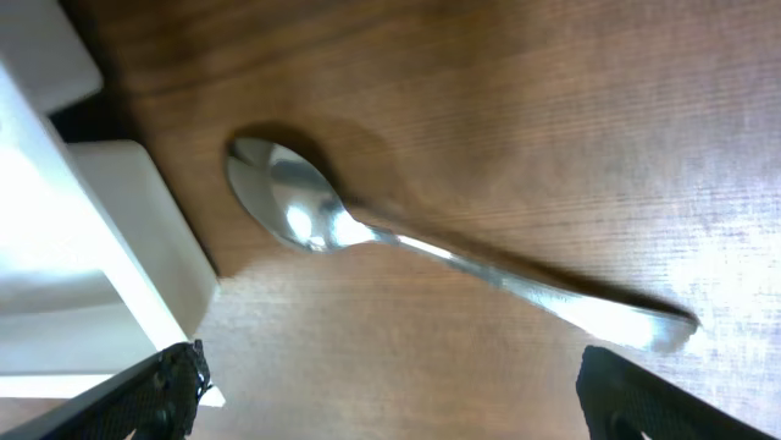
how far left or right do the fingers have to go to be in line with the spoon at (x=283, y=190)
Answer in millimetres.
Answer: It comes to 41 millimetres to the left.
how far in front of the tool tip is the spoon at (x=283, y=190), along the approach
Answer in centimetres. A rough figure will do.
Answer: Still 7 centimetres.
